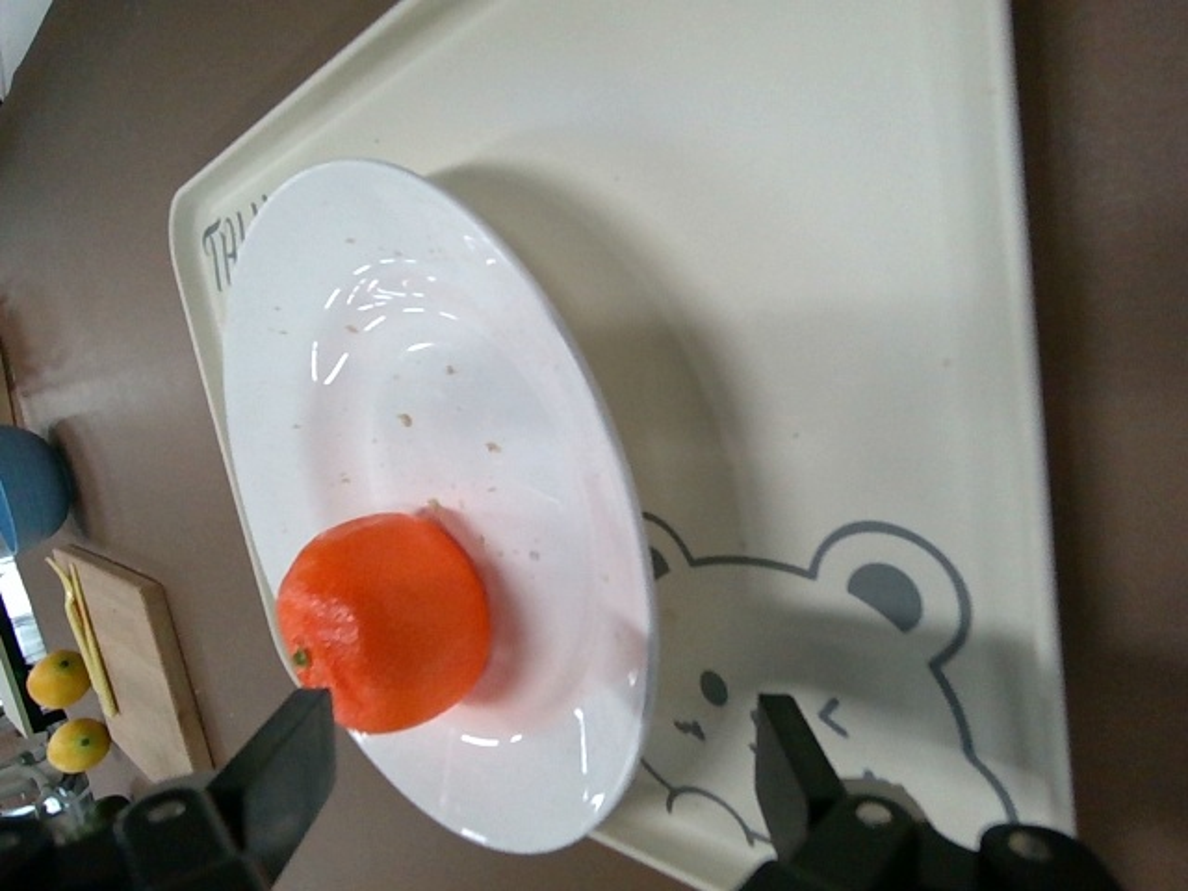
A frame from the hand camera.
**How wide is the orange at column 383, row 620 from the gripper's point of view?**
I'd put it at 0.065 metres.

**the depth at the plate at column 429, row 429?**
It's roughly 0.254 metres from the lens.

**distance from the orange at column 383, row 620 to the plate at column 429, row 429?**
0.069 metres

